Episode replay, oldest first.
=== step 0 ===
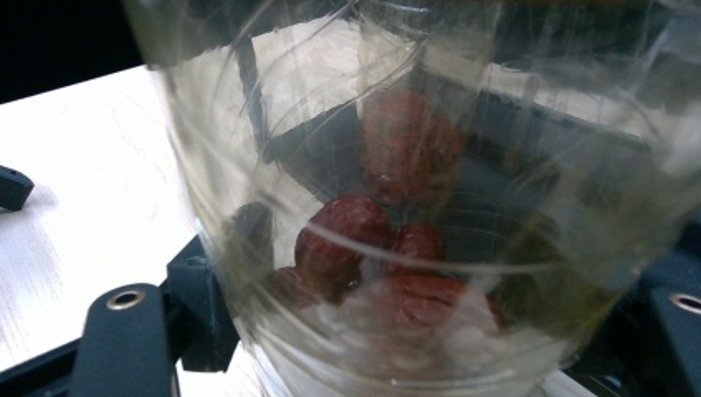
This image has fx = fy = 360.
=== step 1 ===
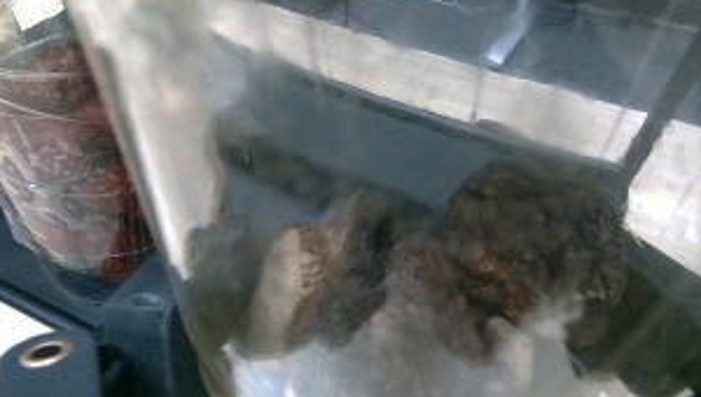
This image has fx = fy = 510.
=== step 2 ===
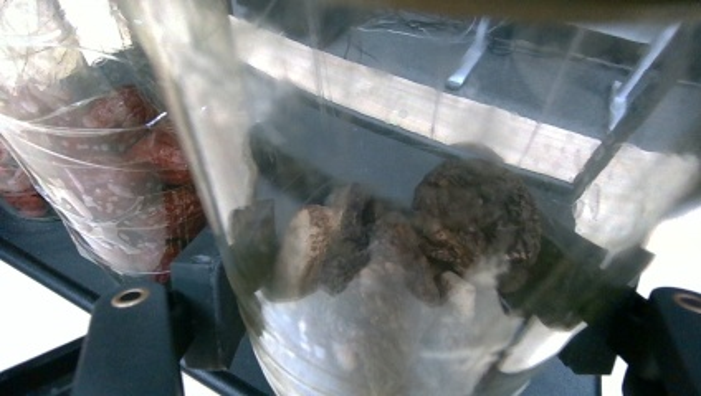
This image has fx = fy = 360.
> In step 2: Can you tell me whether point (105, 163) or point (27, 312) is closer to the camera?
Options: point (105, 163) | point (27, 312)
point (105, 163)
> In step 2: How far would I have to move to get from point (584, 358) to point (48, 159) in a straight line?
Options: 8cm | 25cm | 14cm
14cm
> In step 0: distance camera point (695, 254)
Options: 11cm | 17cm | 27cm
17cm
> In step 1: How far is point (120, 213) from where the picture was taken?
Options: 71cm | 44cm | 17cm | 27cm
17cm
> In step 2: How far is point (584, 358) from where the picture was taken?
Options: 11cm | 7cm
7cm
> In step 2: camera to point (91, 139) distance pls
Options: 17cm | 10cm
10cm
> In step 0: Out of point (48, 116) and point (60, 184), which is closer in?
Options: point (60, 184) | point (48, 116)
point (60, 184)
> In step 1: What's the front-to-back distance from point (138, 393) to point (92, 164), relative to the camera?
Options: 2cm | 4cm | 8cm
8cm
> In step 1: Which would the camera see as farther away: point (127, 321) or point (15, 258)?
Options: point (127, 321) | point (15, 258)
point (15, 258)
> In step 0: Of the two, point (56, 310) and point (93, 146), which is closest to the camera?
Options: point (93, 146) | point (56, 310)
point (56, 310)
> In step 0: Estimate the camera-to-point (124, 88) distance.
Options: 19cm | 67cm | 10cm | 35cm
35cm
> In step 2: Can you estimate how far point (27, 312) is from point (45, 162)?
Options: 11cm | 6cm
11cm
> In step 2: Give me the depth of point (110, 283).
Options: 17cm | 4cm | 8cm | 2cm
17cm
